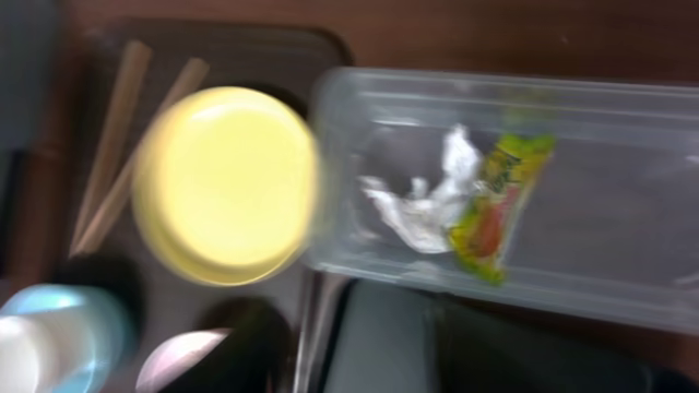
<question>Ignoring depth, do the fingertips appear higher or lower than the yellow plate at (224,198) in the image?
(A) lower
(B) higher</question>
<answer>A</answer>
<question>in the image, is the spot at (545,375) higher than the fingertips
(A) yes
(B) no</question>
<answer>B</answer>
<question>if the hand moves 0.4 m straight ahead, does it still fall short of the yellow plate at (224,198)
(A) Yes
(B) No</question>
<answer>B</answer>
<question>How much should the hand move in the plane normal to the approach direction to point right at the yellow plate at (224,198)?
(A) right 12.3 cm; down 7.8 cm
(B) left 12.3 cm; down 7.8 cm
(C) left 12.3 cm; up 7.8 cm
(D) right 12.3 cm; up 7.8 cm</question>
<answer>B</answer>
